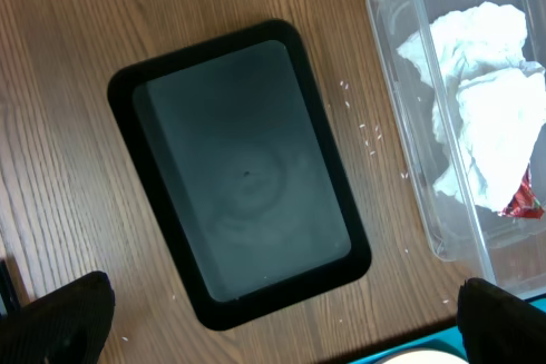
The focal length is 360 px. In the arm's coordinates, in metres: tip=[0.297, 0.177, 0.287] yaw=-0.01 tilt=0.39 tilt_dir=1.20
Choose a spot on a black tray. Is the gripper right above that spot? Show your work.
Black tray: pixel (242, 175)
Going straight down, the gripper lands at: (247, 170)
Offset right in the picture ≈ -0.006 m
Offset up in the picture ≈ -0.004 m
Picture right, in the arm's axes = (cos(yaw), sin(yaw)) = (cos(-0.01), sin(-0.01)) = (1.000, -0.010)
Picture up, in the arm's axes = (-sin(yaw), cos(yaw)) = (0.010, 1.000)
Move = offset right · picture right + offset up · picture up = -0.006 · (1.000, -0.010) + (-0.004) · (0.010, 1.000) = (-0.006, -0.004) m
New position = tip + move = (0.297, 0.177) + (-0.006, -0.004) = (0.291, 0.173) m
Length of the move = √((-0.006)² + (-0.004)²) = 0.007 m
Lined up (within 0.02 m)? 0.007 < 0.02, so yes
